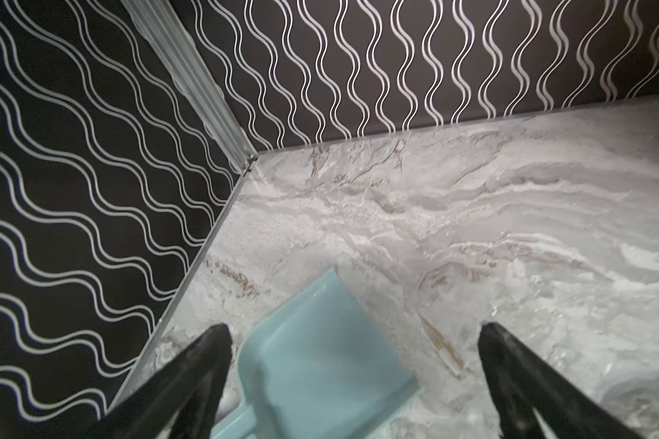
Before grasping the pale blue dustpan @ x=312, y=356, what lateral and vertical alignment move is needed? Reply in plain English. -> You point straight at the pale blue dustpan @ x=312, y=356 after moving 3.7 cm to the left and 13.9 cm down.
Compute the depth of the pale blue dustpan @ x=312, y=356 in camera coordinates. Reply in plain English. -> The estimated depth of the pale blue dustpan @ x=312, y=356 from the camera is 23.2 cm.
